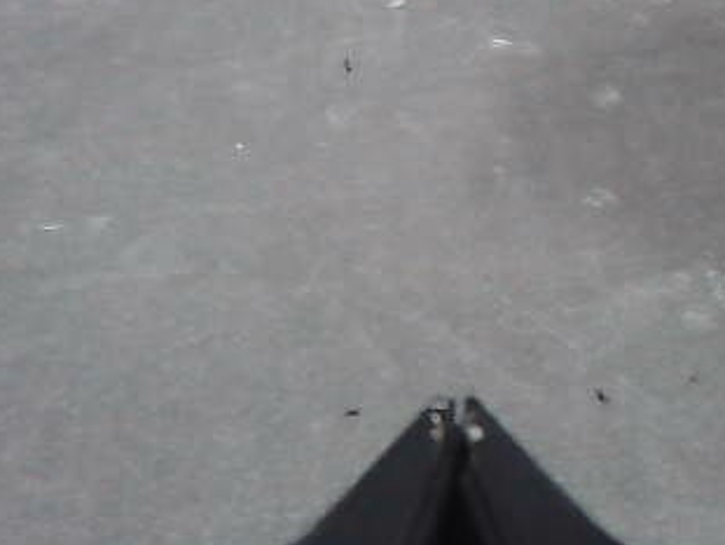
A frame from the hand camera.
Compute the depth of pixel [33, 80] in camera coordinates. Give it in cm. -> It's 52.5 cm away.
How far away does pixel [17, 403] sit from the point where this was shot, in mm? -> Maybe 329 mm.
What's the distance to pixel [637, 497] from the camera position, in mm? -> Looks like 272 mm.
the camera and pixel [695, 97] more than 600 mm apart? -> Nope
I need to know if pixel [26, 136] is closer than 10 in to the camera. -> Nope
